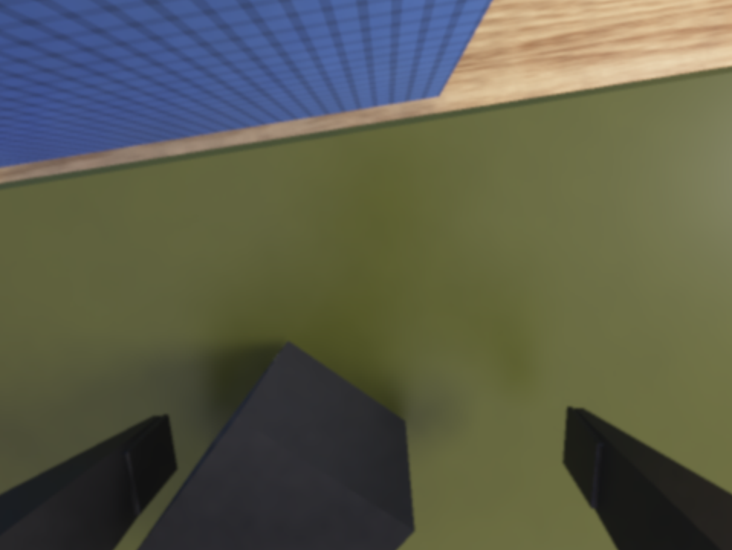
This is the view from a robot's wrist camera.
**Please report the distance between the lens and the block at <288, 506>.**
8.5 cm

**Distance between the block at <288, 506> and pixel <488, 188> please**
9.1 cm

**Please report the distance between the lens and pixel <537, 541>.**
13.5 cm

